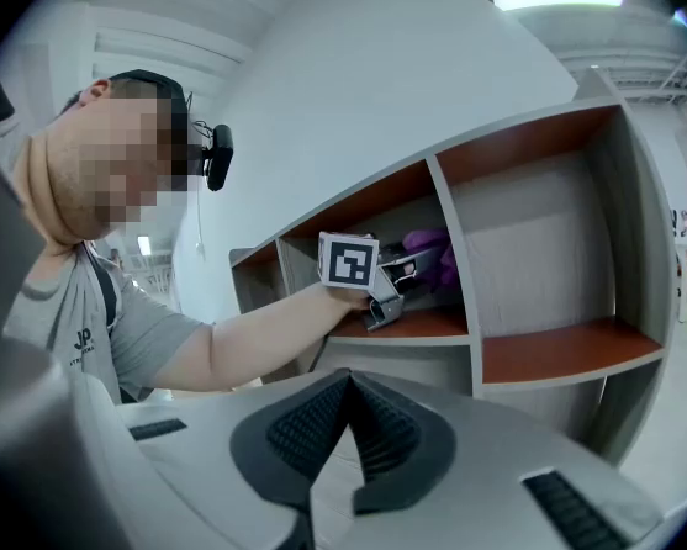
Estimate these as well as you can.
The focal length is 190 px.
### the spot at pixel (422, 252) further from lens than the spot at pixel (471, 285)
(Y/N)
Y

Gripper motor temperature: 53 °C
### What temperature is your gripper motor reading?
My gripper motor is reading 53 °C.

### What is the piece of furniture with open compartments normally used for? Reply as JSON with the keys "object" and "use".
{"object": "shelf unit", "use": "storing and displaying things"}

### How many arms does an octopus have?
Eight arms

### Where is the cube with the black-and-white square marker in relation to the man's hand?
The marker cube is right next to the man's hand, at the end of his outstretched arm.

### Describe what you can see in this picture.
A man in a grey T-shirt and a cap with a device on it reaches into a grey and reddish-brown shelf unit with a hand-held gripper near something purple, while the dark jaws of another gripper show in the foreground.

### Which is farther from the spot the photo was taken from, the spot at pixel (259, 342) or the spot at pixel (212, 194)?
the spot at pixel (212, 194)

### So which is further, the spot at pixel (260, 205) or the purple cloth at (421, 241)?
the spot at pixel (260, 205)

